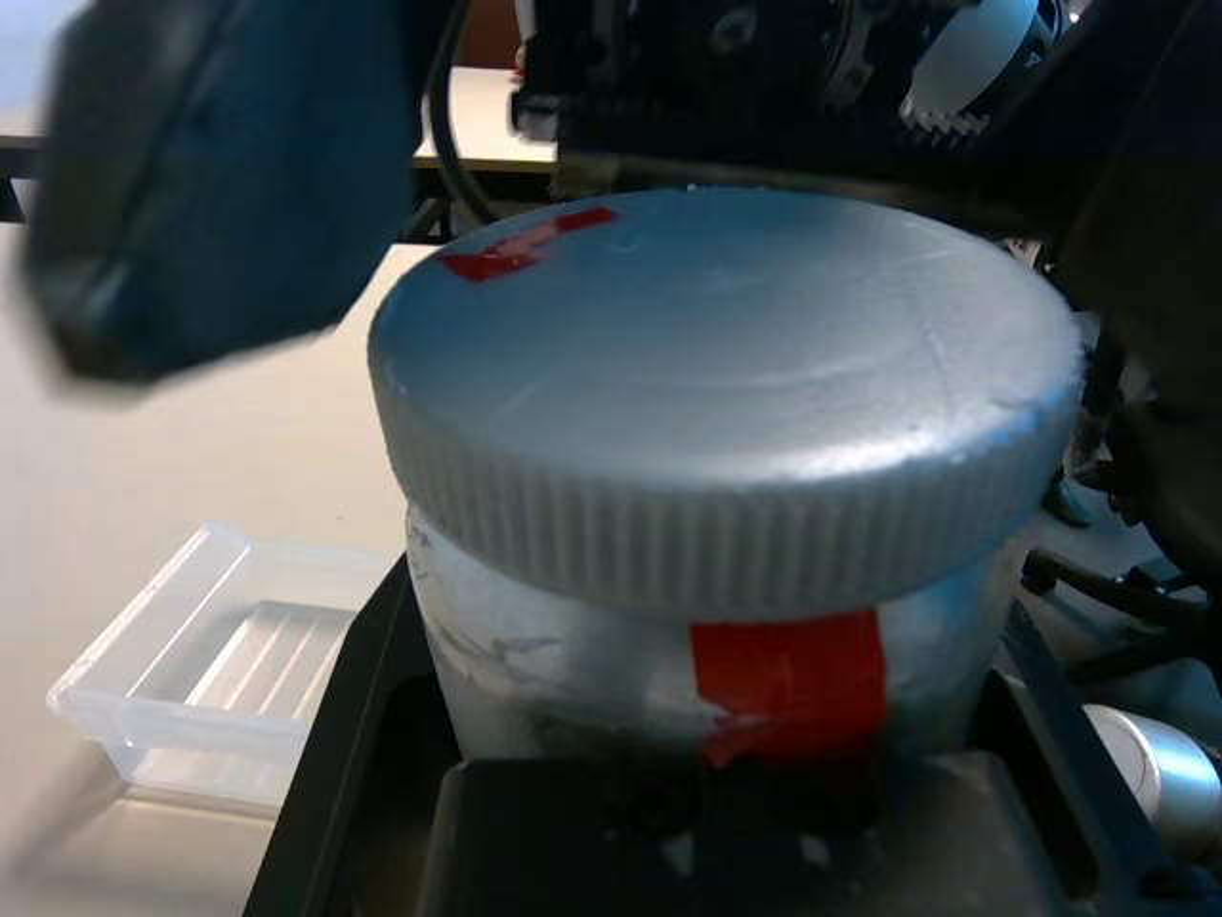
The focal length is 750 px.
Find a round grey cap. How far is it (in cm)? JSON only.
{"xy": [715, 402], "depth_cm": 5.8}
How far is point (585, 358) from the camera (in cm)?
6.3
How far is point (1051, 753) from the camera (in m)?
0.071
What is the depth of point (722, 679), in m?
0.060
